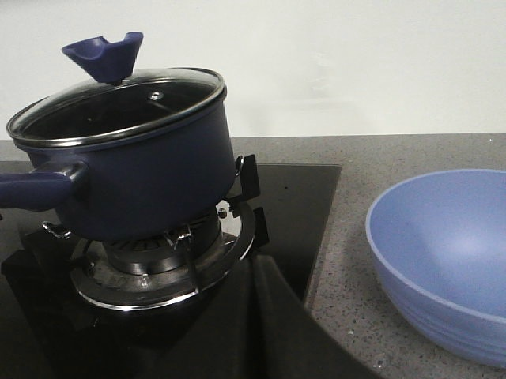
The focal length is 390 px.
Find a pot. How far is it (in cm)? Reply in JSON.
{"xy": [130, 154], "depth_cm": 25.4}
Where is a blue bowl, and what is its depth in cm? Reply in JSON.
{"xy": [436, 227], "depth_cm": 30.0}
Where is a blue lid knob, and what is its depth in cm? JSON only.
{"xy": [107, 61], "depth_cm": 28.1}
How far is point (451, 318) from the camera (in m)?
0.193
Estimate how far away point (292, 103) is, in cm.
57.5
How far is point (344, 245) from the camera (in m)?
0.353
